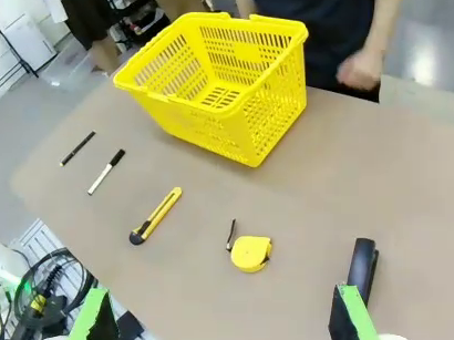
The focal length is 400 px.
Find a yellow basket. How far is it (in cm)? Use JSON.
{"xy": [218, 78], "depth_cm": 96.9}
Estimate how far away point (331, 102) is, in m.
0.806
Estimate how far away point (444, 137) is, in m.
0.646
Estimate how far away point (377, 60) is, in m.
0.901
